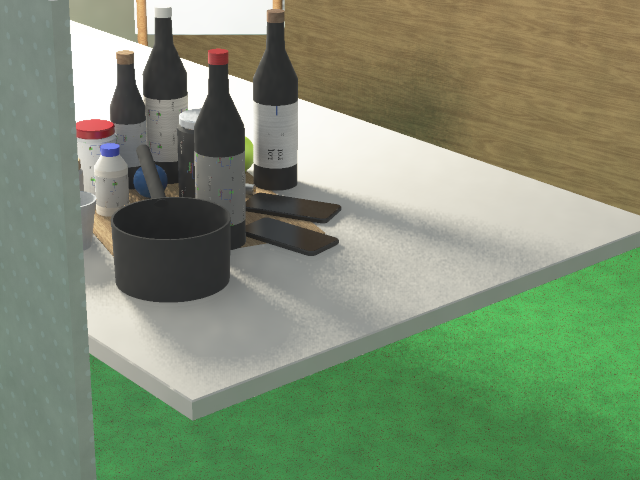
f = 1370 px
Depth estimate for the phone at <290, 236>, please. I'd estimate 7.0 feet.
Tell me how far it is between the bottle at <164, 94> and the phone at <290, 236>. Around 1.2 feet, point to point.
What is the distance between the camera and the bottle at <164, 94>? Depth: 7.5 feet.
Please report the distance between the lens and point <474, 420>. Close to 10.7 feet.
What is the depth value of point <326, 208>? That's 7.3 feet.
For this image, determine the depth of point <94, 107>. Approximately 9.1 feet.
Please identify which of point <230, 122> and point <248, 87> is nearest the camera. Point <230, 122>.
